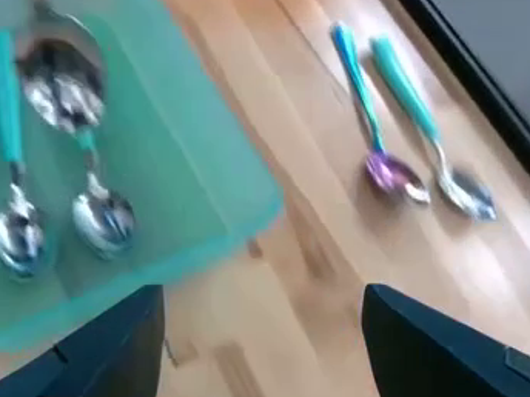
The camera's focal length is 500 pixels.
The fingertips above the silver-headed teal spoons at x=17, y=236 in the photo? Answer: No
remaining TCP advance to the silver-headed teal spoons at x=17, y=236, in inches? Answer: ~7.1 inches
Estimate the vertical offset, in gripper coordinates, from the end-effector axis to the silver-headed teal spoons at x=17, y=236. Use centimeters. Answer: Down by 5.3 centimeters
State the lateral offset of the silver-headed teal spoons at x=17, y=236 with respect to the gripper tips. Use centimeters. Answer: Left by 13.6 centimeters
